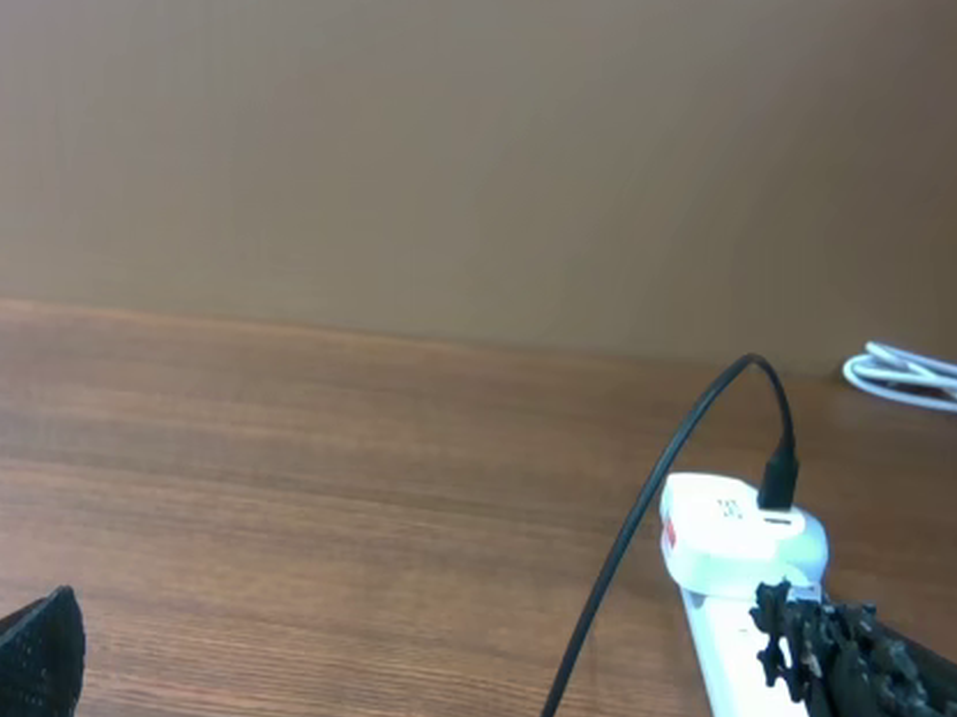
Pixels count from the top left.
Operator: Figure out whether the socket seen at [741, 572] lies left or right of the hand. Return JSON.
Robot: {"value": "right"}
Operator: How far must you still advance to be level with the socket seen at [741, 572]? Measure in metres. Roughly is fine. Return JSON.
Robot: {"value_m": 0.19}
